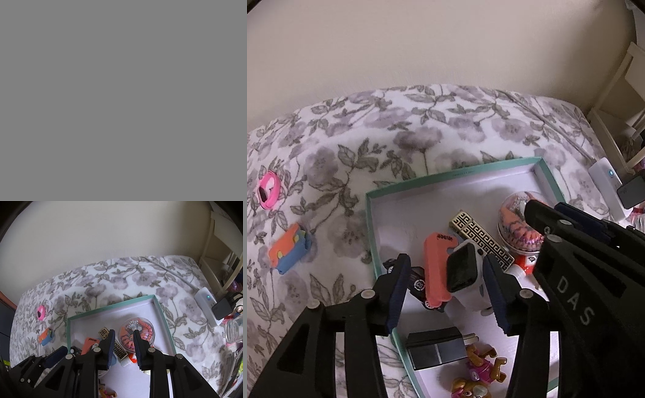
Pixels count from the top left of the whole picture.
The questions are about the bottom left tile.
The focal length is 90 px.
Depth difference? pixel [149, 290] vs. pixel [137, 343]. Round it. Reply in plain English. It's 16 centimeters deeper.
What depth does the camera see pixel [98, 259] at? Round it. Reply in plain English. About 35 centimeters.
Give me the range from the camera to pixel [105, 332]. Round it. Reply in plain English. I'd estimate 20 centimeters.
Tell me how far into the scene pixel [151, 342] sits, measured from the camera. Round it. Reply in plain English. Close to 16 centimeters.
